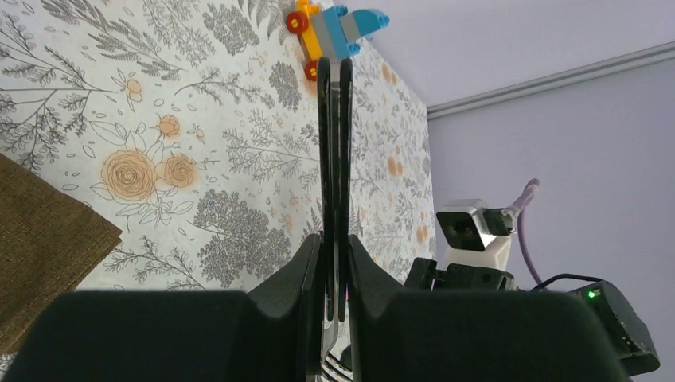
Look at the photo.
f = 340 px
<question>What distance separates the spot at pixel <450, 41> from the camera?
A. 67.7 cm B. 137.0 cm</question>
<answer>A. 67.7 cm</answer>
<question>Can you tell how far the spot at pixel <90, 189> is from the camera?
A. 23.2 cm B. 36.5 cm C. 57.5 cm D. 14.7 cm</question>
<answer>A. 23.2 cm</answer>
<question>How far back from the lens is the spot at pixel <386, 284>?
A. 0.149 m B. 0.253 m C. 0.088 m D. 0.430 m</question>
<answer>C. 0.088 m</answer>
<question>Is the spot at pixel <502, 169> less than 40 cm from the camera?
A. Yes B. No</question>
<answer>B. No</answer>
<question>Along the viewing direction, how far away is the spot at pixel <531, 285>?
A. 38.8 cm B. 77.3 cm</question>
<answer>B. 77.3 cm</answer>
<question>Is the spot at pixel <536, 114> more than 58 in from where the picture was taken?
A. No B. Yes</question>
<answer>A. No</answer>
